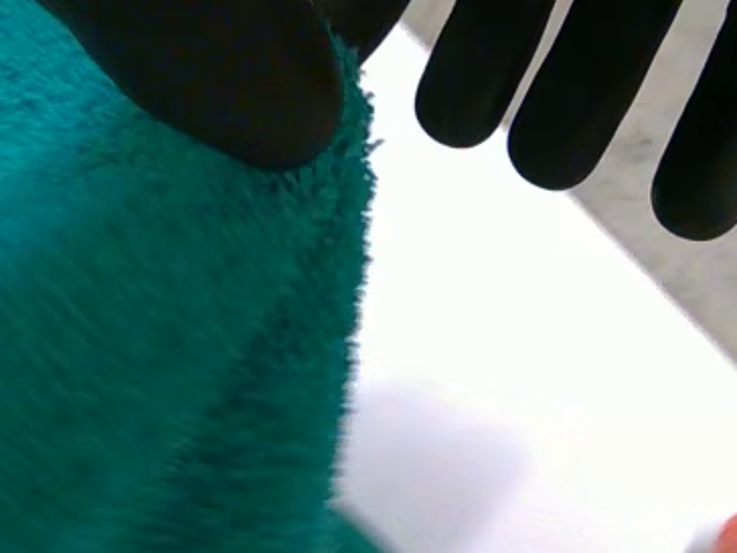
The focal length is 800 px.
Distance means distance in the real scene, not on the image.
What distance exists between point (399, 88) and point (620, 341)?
0.853ft

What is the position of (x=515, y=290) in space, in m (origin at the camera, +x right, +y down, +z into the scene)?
(0.099, 0.009, 0.536)

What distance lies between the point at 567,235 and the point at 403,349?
226 mm

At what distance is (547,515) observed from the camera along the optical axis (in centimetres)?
40.2

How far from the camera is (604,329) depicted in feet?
1.827

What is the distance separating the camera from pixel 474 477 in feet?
1.313

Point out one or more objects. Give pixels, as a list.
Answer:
- towel (55, 398)

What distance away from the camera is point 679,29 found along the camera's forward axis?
22.39 inches

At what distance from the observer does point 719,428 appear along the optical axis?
0.536 meters

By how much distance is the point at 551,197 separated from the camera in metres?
0.639

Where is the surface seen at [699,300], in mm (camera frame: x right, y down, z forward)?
(265, 20, 620)

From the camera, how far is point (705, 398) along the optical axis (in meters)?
0.556

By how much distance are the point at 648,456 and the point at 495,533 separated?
0.145m

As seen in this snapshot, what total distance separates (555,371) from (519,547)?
140 millimetres

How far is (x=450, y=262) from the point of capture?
52.5 centimetres
